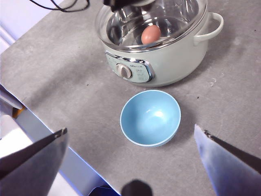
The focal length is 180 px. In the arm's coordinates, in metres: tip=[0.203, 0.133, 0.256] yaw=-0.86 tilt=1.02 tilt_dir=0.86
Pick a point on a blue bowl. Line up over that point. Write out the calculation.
Blue bowl: at (150, 117)
Going straight down, the gripper lands at: (164, 193)
Gap right in the picture ≈ -0.015 m
Gap up in the picture ≈ 0.145 m
Picture right, in the arm's axes = (cos(yaw), sin(yaw)) = (cos(-0.86), sin(-0.86)) = (0.652, -0.758)
Picture up, in the arm's axes = (-sin(yaw), cos(yaw)) = (0.758, 0.652)
Move = gap right · picture right + gap up · picture up = -0.015 · (0.652, -0.758) + 0.145 · (0.758, 0.652) = (0.100, 0.106) m
Target = tip + move = (0.203, 0.133) + (0.100, 0.106) = (0.303, 0.239) m
Length of the move = √(0.100² + 0.106²) = 0.146 m
Lined up to begin with (within 0.02 m)? 0.146 ≥ 0.02, so no
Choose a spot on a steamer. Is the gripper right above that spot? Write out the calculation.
Steamer: at (163, 57)
Going straight down, the gripper lands at: (164, 193)
Gap right in the picture ≈ 0.029 m
Gap up in the picture ≈ 0.213 m
Picture right, in the arm's axes = (cos(yaw), sin(yaw)) = (cos(-0.86), sin(-0.86)) = (0.652, -0.758)
Picture up, in the arm's axes = (-sin(yaw), cos(yaw)) = (0.758, 0.652)
Move = gap right · picture right + gap up · picture up = 0.029 · (0.652, -0.758) + 0.213 · (0.758, 0.652) = (0.180, 0.117) m
Target = tip + move = (0.203, 0.133) + (0.180, 0.117) = (0.383, 0.250) m
Length of the move = √(0.180² + 0.117²) = 0.215 m
Lined up (within 0.02 m)? 0.215 ≥ 0.02, so no
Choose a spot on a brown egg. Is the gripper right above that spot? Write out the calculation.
Brown egg: at (150, 34)
Going straight down, the gripper lands at: (164, 193)
Gap right in the picture ≈ 0.006 m (measured in the arm's xy plane; from this camera angle, the point appears left of the landing spot)
Gap up in the picture ≈ 0.322 m
Picture right, in the arm's axes = (cos(yaw), sin(yaw)) = (cos(-0.86), sin(-0.86)) = (0.652, -0.758)
Picture up, in the arm's axes = (-sin(yaw), cos(yaw)) = (0.758, 0.652)
Move = gap right · picture right + gap up · picture up = 0.006 · (0.652, -0.758) + 0.322 · (0.758, 0.652) = (0.248, 0.205) m
Target = tip + move = (0.203, 0.133) + (0.248, 0.205) = (0.451, 0.338) m
Length of the move = √(0.248² + 0.205²) = 0.322 m
Lined up (within 0.02 m)? 0.322 ≥ 0.02, so no
